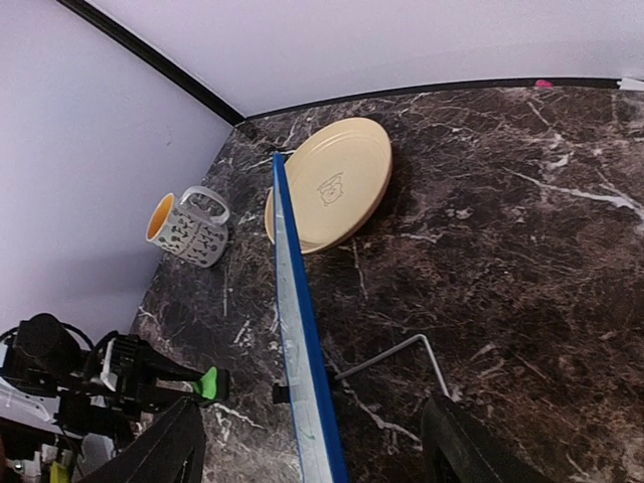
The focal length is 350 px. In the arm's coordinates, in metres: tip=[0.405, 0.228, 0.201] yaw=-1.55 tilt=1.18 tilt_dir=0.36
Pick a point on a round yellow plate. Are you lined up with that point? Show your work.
Round yellow plate: at (338, 173)
Spot straight below the gripper: (474, 424)
Error right in the picture ≈ -0.105 m
Error up in the picture ≈ 0.320 m
Picture right, in the arm's axes = (cos(yaw), sin(yaw)) = (cos(-1.55), sin(-1.55)) = (0.021, -1.000)
Picture up, in the arm's axes = (-sin(yaw), cos(yaw)) = (1.000, 0.021)
Move = error right · picture right + error up · picture up = -0.105 · (0.021, -1.000) + 0.320 · (1.000, 0.021) = (0.318, 0.112) m
Target = tip + move = (0.405, 0.228) + (0.318, 0.112) = (0.723, 0.340) m
Length of the move = √(0.318² + 0.112²) = 0.337 m
Lined up (within 0.02 m)? 0.337 ≥ 0.02, so no
